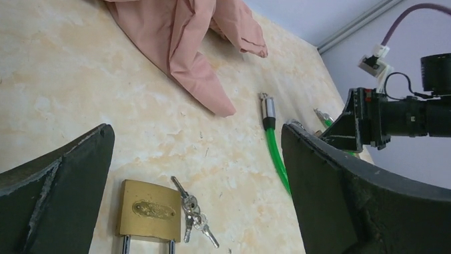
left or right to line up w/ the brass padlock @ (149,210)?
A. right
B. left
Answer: B.
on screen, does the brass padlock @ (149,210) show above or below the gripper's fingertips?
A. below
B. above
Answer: A.
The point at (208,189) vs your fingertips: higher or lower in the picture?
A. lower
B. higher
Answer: A.
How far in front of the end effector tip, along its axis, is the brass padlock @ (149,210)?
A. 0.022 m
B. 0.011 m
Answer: B.
